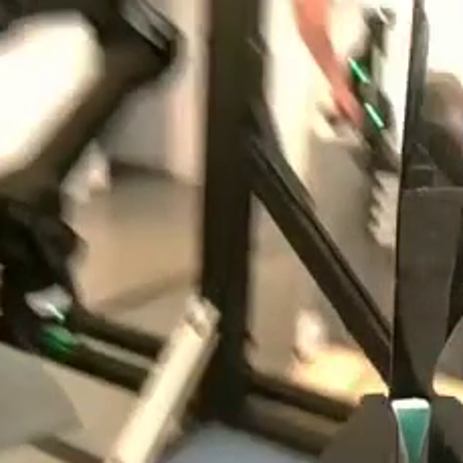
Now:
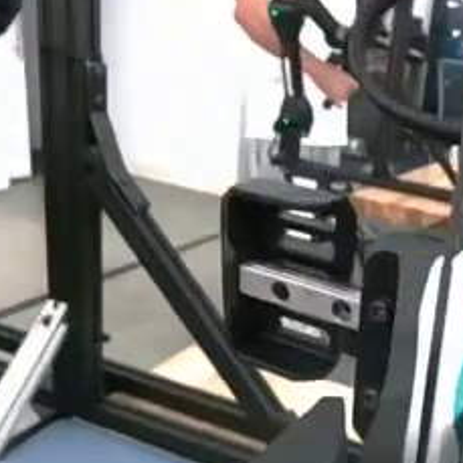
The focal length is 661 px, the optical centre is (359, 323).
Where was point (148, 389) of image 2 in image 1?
[289, 392]
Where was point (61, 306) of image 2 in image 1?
[209, 307]
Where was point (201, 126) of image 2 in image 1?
hidden
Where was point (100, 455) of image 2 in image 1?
out of view
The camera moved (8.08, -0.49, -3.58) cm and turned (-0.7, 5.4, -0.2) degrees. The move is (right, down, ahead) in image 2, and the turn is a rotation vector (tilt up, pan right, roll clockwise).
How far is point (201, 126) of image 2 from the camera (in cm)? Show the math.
Match in image 1: hidden, so can't triangulate
Depth by eye ≈ 364.6 cm
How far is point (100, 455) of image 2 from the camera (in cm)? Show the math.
Match in image 1: out of view, so can't triangulate
Depth by eye ≈ 54.1 cm
